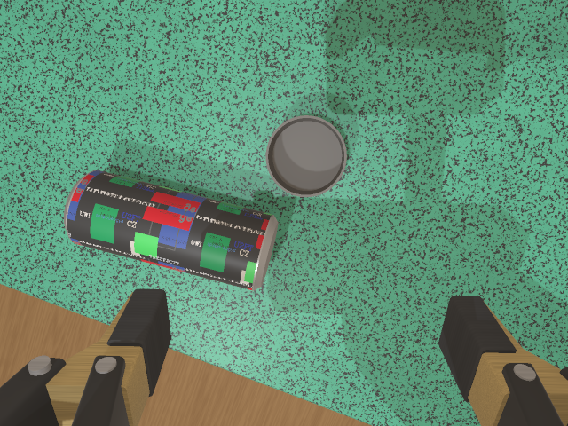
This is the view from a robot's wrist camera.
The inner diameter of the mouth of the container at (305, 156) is 2.0 in.
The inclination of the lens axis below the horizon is 80 degrees.
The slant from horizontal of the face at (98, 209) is 16 degrees.
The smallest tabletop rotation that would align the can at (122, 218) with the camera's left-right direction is 14 degrees.
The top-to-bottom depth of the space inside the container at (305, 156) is 0.9 in.
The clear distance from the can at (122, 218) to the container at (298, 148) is 0.7 in.
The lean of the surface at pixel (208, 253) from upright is 85 degrees.
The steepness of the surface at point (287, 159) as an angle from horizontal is 0 degrees.
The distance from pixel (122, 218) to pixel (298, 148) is 5.0 in.
